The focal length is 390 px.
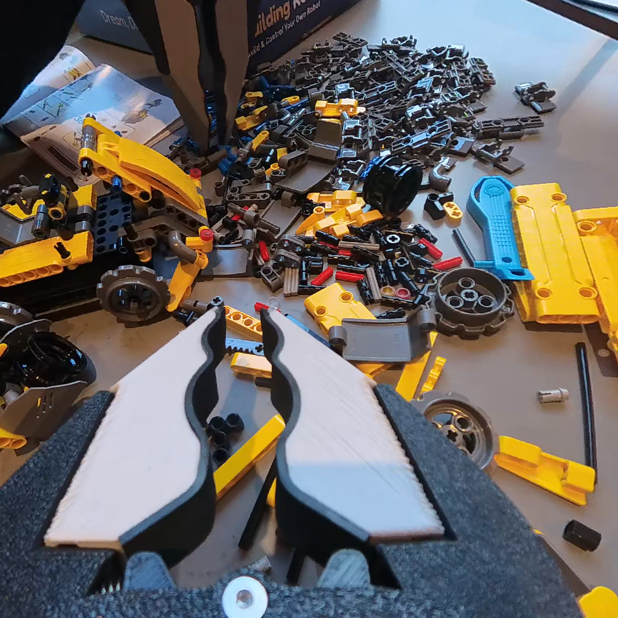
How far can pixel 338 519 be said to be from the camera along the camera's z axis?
0.064 metres

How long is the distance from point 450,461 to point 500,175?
0.814 feet

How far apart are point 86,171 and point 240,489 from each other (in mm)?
169

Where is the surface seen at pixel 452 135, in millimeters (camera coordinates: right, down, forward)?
(92, -114, 299)

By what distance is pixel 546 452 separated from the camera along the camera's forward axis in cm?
17.1

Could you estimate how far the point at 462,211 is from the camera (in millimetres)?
264

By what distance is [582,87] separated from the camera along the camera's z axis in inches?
13.22

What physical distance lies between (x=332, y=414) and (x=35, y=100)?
500mm

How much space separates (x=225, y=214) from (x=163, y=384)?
8.05 inches

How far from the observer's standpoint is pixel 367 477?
2.87 inches

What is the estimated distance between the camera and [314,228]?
10.09 inches

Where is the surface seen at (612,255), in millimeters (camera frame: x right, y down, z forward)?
(142, -22, 218)

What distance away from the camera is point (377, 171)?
250 millimetres

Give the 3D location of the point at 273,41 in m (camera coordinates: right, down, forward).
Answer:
(-0.040, -0.253, 0.406)

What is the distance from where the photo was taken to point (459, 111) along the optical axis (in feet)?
1.019

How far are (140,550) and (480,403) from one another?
0.542ft

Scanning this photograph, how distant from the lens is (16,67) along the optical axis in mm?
312

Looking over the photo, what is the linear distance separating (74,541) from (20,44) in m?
0.400
